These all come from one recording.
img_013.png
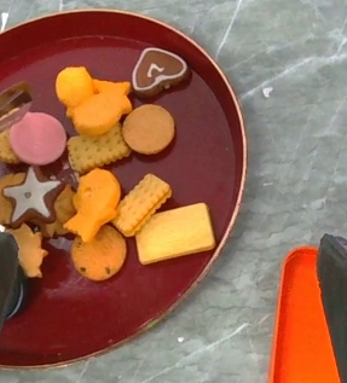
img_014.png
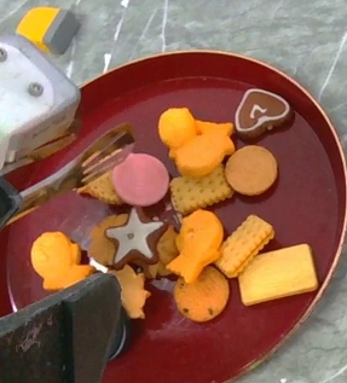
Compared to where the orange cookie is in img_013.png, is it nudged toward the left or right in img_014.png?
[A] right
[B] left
A
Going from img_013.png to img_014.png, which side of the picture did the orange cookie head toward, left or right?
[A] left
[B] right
B
